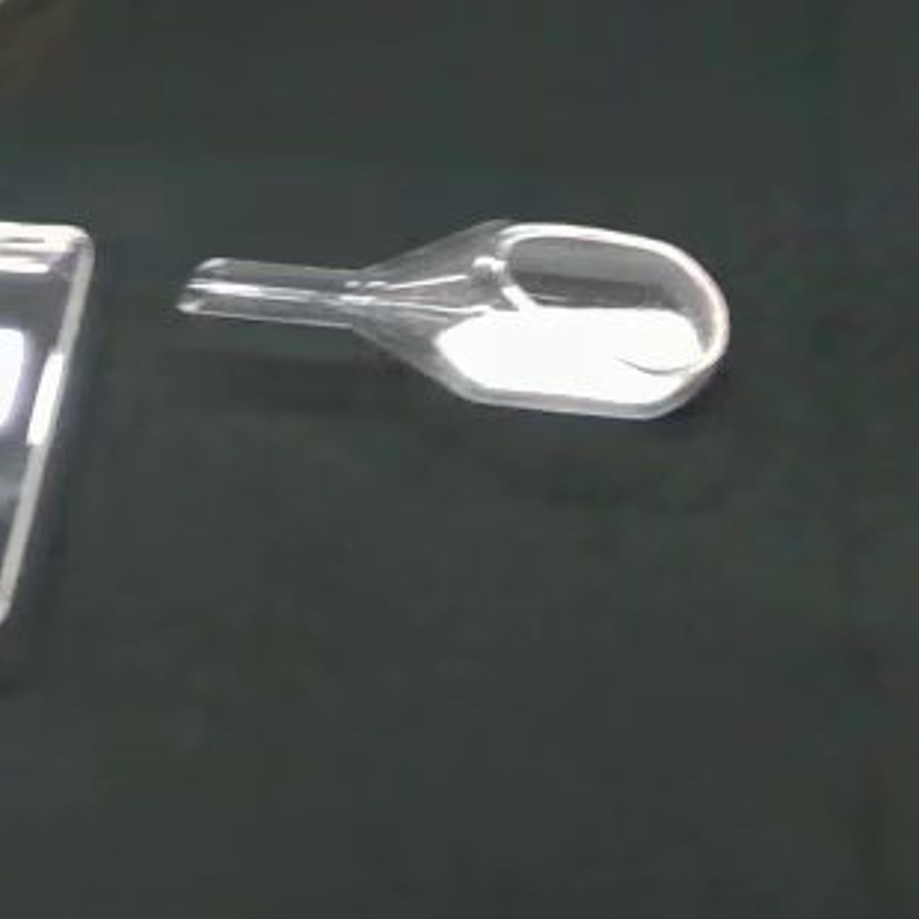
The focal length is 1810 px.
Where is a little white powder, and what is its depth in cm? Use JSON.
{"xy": [546, 354], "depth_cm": 36.6}
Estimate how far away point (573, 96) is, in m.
0.41
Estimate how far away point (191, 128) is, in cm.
40.8
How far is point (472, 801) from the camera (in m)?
0.31
